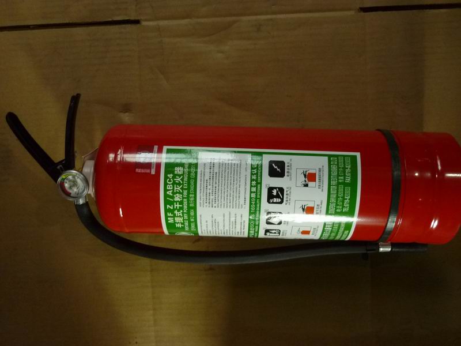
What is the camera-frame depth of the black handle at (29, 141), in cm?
53.7
